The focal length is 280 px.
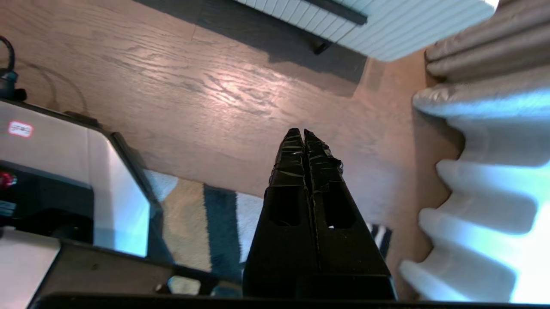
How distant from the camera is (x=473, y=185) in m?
0.767

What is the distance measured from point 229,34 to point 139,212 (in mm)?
498

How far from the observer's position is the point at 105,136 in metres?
0.476

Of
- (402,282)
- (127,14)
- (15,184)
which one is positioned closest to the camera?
(15,184)

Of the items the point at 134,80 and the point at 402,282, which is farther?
the point at 402,282

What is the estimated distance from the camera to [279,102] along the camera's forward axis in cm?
77.0

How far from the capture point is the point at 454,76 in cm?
80.8

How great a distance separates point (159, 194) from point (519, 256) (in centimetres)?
86.6

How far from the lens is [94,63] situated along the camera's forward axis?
2.237ft

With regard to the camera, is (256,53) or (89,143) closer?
(89,143)

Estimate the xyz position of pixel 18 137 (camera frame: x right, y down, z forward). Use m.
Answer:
(-0.413, -0.029, 0.444)

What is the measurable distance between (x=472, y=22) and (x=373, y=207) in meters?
0.536

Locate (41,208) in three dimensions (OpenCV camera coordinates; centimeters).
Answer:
(-39.3, 9.0, 46.5)

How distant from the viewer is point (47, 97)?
66.5 centimetres

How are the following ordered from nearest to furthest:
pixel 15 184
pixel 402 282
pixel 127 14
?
pixel 15 184 < pixel 127 14 < pixel 402 282

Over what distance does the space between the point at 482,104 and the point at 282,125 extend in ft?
1.627

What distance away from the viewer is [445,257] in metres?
0.805

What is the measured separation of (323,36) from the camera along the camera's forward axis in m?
0.658

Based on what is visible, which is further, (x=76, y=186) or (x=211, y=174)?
(x=211, y=174)

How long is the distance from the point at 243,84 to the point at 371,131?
15.79 inches

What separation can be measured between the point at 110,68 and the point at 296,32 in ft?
1.615

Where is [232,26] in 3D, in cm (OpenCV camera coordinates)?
(-11.4, -34.2, 73.4)

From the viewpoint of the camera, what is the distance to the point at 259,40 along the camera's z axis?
0.749 metres
